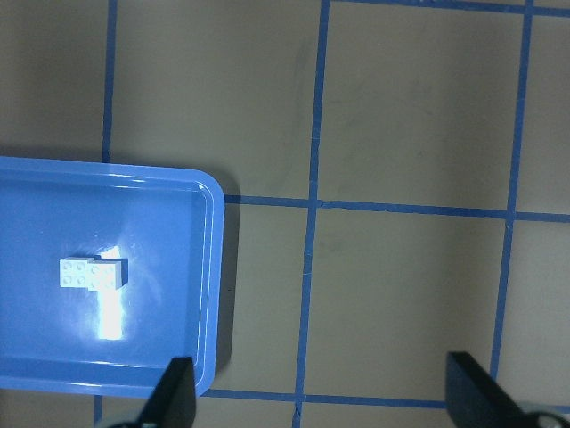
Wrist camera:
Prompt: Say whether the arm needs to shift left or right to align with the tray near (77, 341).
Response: left

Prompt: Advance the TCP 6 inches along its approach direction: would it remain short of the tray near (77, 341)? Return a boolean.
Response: True

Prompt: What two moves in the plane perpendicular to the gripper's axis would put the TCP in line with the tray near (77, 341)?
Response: Left by 10.5 inches; down by 5.3 inches

